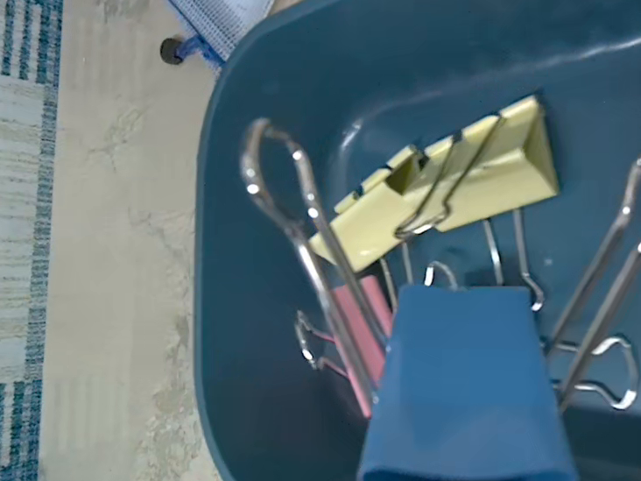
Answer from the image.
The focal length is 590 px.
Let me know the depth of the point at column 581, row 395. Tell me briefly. Depth: 187 mm.
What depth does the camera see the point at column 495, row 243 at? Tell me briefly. Around 215 mm.
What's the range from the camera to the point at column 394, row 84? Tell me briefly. Depth: 245 mm.
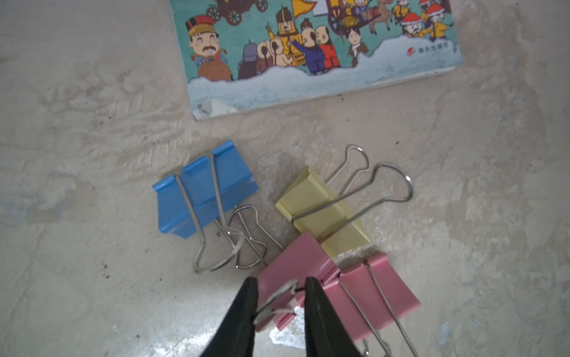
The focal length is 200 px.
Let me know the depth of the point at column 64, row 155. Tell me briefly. Depth: 113 mm.
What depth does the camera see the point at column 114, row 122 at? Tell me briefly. Around 118 mm.
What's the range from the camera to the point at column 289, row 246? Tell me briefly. Depth: 119 mm.
